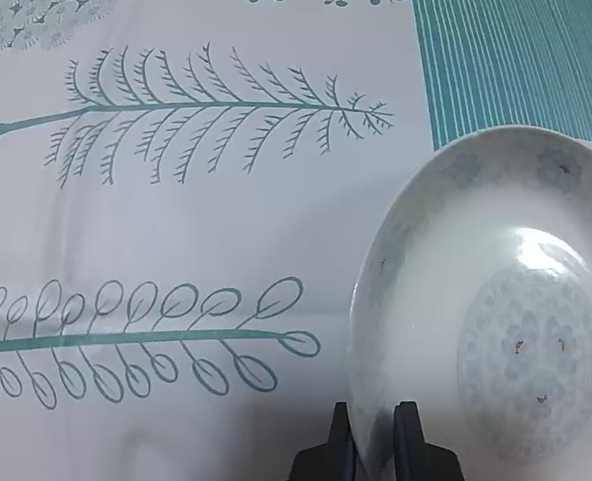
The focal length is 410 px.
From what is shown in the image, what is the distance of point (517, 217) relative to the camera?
5.51 inches

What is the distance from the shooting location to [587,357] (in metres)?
0.135

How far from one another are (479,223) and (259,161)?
0.080m

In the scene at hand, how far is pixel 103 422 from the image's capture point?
0.353 ft

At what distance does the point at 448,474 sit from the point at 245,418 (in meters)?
0.064

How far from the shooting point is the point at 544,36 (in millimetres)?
190

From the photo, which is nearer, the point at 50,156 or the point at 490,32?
the point at 50,156

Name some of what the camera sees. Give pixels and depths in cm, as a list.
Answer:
- deep white plate (523, 328): 13.3 cm

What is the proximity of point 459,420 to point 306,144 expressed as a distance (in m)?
0.110

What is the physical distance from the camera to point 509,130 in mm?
126

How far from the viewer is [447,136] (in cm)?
15.3

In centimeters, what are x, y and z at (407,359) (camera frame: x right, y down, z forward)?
(3.6, 3.8, 12.4)

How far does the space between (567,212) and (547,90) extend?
0.265ft

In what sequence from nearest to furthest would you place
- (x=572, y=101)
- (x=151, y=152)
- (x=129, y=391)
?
1. (x=129, y=391)
2. (x=151, y=152)
3. (x=572, y=101)

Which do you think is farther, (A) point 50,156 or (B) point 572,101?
(B) point 572,101

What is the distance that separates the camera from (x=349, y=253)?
133mm

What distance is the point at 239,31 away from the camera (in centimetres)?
15.1

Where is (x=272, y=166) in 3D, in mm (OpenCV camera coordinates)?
(-8, -25, 137)
